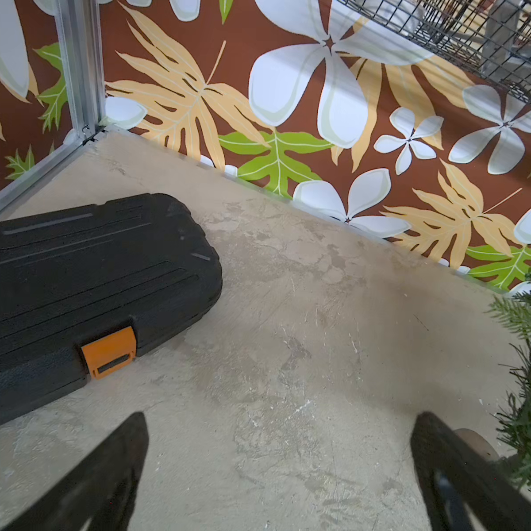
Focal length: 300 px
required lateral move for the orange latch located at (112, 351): left
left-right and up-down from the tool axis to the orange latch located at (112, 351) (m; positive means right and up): [-0.138, -0.080]
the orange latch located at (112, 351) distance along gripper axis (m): 0.122
